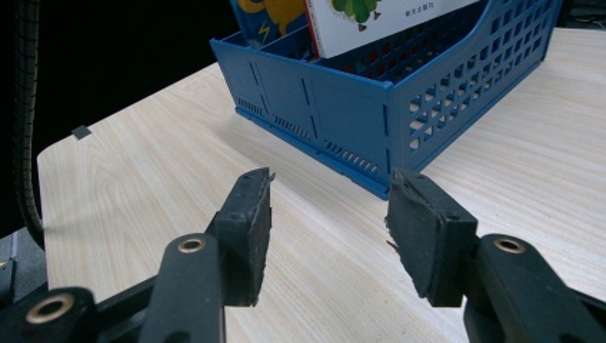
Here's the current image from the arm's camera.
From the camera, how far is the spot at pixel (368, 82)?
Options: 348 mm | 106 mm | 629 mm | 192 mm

192 mm

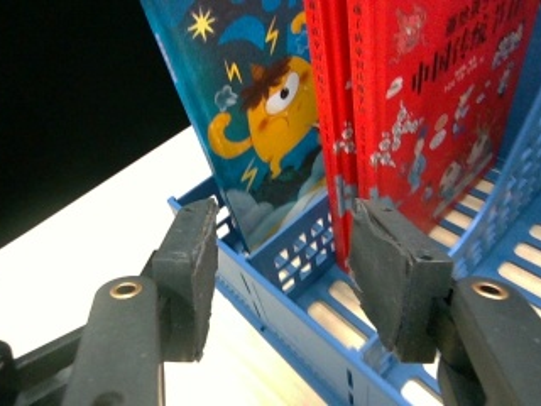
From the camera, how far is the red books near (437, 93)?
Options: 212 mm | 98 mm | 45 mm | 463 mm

212 mm

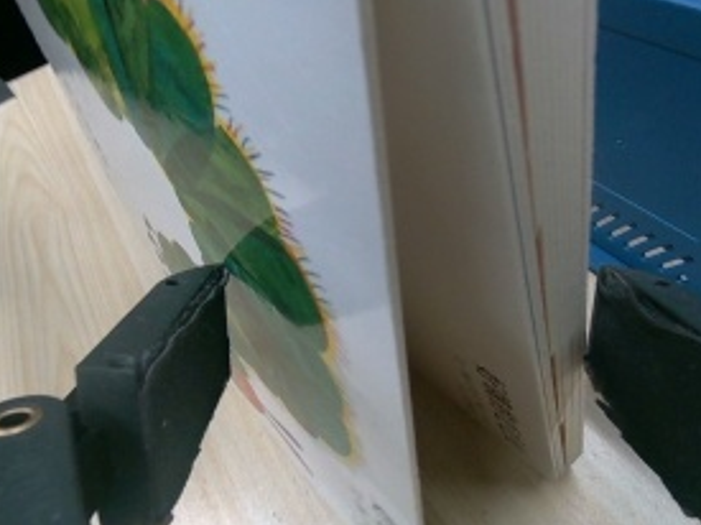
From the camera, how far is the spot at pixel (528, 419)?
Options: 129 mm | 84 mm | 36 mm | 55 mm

129 mm

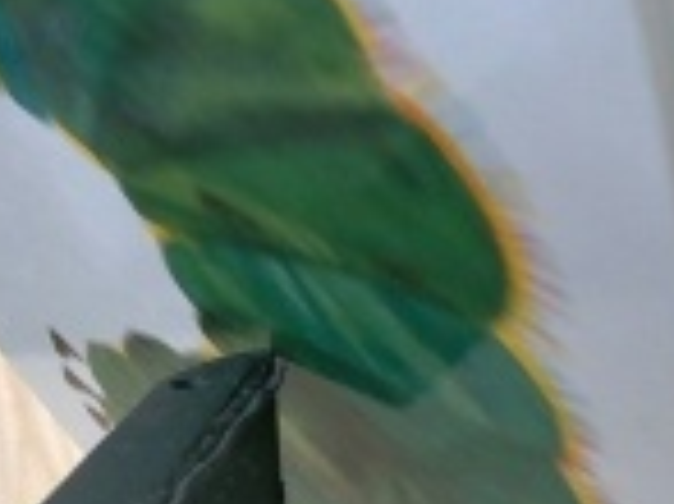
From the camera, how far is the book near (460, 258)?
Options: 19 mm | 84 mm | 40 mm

84 mm

